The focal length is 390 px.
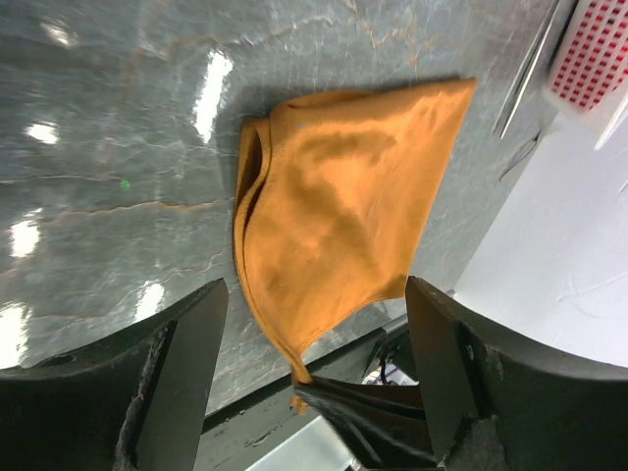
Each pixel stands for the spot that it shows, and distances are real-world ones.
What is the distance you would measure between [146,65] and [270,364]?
271 millimetres

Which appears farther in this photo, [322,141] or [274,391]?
[274,391]

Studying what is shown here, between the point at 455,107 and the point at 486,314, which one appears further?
the point at 486,314

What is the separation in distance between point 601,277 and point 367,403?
2.296 ft

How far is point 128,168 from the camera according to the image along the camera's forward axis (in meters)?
0.148

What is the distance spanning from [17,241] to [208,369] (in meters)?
0.081

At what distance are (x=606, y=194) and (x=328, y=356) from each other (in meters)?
0.639

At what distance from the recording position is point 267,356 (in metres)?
0.327

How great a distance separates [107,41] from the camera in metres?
0.121

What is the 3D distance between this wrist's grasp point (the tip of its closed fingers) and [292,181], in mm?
81

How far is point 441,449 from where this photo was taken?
107mm

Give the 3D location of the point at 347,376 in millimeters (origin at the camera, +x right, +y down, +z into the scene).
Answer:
(41, 200, 551)

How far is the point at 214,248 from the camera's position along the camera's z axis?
0.683 feet

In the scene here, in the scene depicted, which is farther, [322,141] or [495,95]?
[495,95]

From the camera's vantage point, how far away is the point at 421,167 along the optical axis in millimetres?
329

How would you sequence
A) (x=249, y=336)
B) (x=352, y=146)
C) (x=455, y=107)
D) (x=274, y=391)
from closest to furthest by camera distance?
(x=352, y=146)
(x=249, y=336)
(x=455, y=107)
(x=274, y=391)

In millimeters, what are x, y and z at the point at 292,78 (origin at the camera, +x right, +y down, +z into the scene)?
(-13, -77, 187)

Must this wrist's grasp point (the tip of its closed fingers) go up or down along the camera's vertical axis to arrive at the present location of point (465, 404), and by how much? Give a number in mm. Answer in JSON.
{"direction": "down", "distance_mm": 21}

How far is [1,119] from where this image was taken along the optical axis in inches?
4.38

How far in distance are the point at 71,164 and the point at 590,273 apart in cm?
87.5

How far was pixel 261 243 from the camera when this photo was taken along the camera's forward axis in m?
0.226

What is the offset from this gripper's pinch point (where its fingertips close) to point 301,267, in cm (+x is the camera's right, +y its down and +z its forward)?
(-1.1, 0.3, 12.5)

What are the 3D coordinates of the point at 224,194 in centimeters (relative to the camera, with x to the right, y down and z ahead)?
(-4.8, -2.1, 19.4)

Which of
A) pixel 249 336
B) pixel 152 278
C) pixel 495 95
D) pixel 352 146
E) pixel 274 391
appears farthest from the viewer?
pixel 495 95

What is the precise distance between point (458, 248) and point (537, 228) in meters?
0.235

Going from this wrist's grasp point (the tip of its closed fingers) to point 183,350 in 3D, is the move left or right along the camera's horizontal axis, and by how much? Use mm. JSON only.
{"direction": "left", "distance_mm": 34}

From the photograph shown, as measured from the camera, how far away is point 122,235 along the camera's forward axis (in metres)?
0.161
